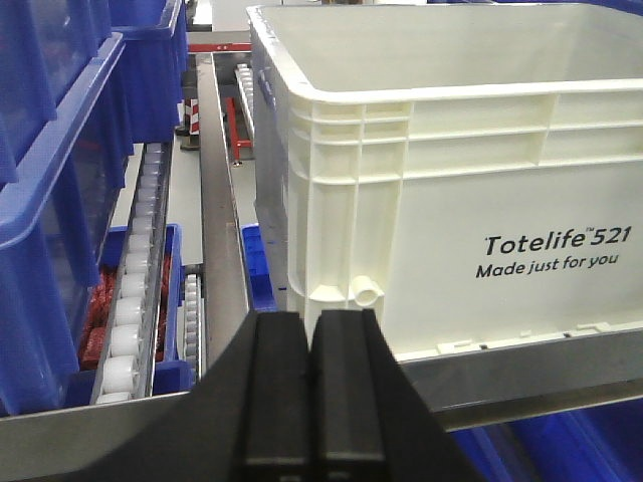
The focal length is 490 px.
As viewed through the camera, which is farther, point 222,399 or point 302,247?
point 302,247

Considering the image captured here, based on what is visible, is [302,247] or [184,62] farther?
[184,62]

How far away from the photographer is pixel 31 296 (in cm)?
30.2

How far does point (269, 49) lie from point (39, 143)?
0.161 metres

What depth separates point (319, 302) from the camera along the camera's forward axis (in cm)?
33.2

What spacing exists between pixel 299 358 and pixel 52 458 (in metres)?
0.311

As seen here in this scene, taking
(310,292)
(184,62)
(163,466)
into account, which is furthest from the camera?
(184,62)

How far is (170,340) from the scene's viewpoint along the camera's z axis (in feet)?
3.051

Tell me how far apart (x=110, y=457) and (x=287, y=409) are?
2.8 cm

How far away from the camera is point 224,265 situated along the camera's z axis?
0.452 m

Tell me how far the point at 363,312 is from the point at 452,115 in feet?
0.630

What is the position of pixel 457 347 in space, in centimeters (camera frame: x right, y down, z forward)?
(11.6, 10.2, 39.0)

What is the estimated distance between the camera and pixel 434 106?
0.269 m

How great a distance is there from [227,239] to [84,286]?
132mm

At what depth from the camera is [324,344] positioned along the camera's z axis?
9.8 cm

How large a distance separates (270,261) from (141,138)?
35.9 centimetres

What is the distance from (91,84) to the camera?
43.4cm

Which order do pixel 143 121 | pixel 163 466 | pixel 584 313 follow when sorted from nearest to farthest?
pixel 163 466 → pixel 584 313 → pixel 143 121

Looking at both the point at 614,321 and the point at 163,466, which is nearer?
the point at 163,466

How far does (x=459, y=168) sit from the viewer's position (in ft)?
0.970

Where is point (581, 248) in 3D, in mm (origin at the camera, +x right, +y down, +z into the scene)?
(192, 23, 355)

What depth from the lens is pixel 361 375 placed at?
0.294ft

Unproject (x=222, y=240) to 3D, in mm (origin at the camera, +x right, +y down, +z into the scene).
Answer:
(-84, 24, 489)
